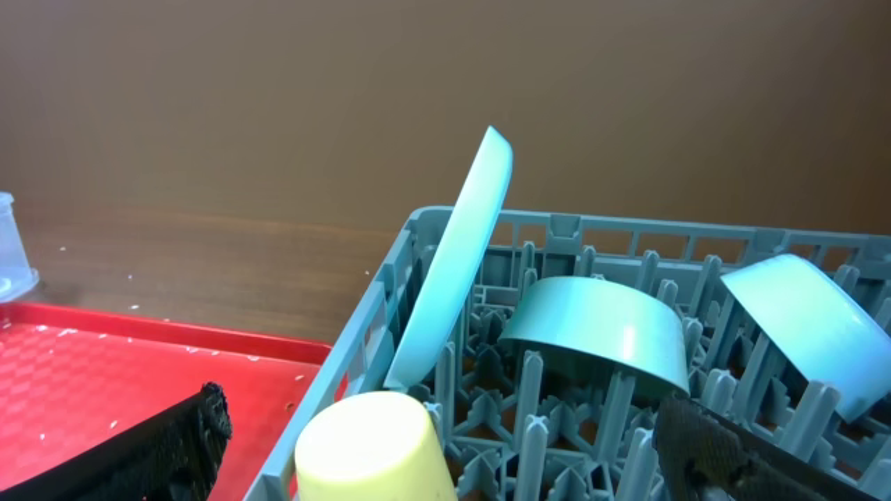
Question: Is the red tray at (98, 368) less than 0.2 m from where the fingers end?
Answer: no

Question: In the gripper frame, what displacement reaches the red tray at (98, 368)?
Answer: left by 0.291 m / down by 0.177 m / forward by 0.227 m

